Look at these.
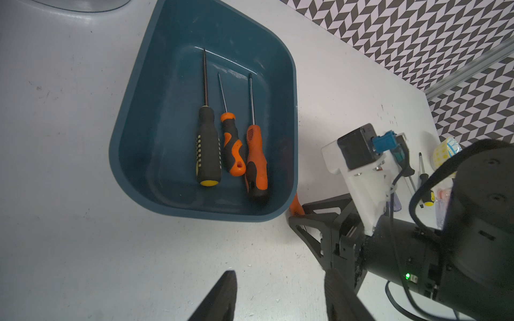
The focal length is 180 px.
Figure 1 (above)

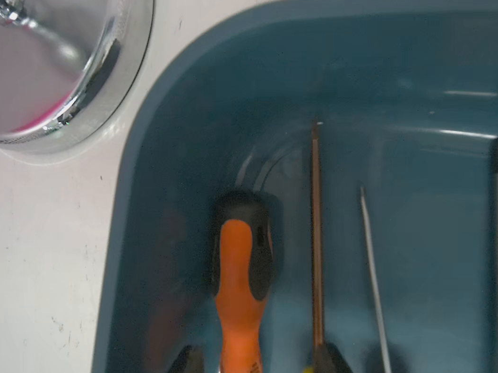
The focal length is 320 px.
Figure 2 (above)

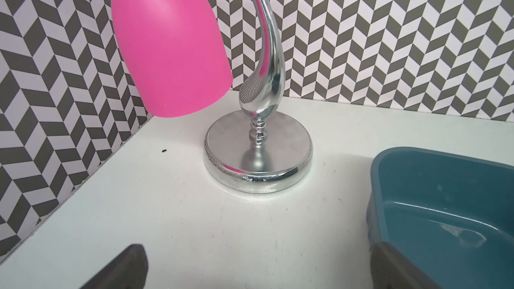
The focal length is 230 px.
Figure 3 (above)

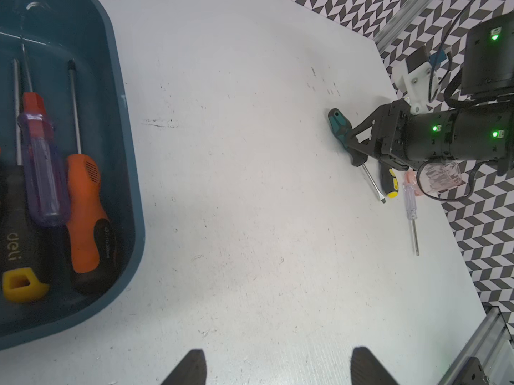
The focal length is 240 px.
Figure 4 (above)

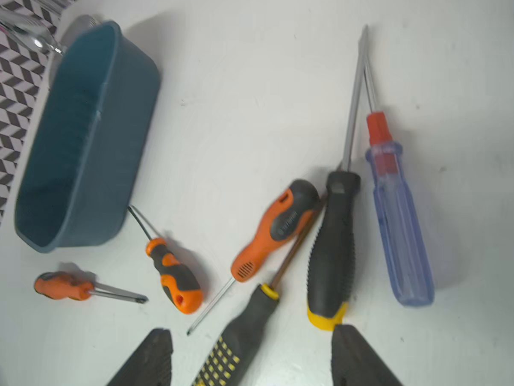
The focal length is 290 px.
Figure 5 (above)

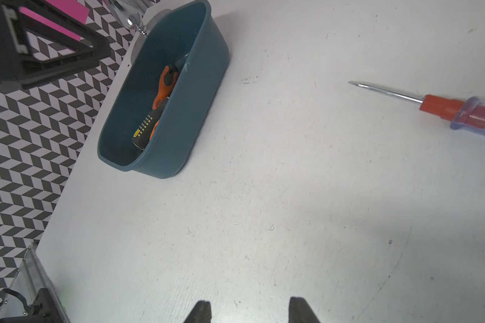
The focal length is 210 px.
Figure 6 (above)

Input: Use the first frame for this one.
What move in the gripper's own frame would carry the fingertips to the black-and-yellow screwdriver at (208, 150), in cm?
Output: 7.1 cm left, 1.4 cm up and 13.1 cm forward.
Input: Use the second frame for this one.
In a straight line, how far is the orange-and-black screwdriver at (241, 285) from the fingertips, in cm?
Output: About 3.0 cm from the orange-and-black screwdriver at (241, 285).
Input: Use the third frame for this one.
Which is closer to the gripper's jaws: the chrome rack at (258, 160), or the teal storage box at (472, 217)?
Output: The chrome rack is nearest.
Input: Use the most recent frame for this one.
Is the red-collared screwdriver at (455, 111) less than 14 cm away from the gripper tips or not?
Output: No
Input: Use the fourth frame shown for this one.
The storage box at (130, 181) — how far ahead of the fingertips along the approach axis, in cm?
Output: Roughly 9.8 cm.
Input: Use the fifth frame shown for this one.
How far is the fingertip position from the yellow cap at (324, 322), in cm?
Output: I estimate 8.4 cm.
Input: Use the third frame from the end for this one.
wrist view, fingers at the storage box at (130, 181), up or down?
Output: Shift up, then it points at the storage box at (130, 181).
